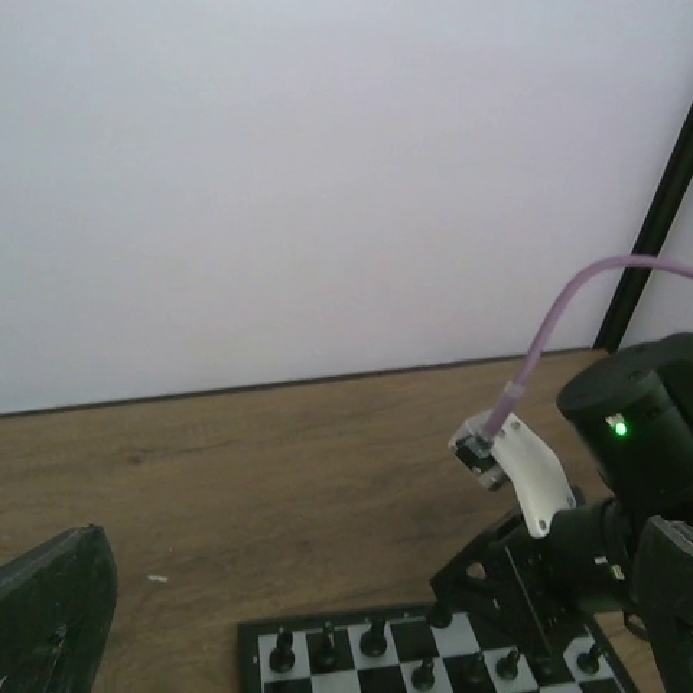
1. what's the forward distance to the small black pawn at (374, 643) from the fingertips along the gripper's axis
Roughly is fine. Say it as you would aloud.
two hundred two millimetres
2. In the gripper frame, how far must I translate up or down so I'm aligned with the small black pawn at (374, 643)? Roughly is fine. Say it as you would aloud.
down: two hundred eighty-two millimetres
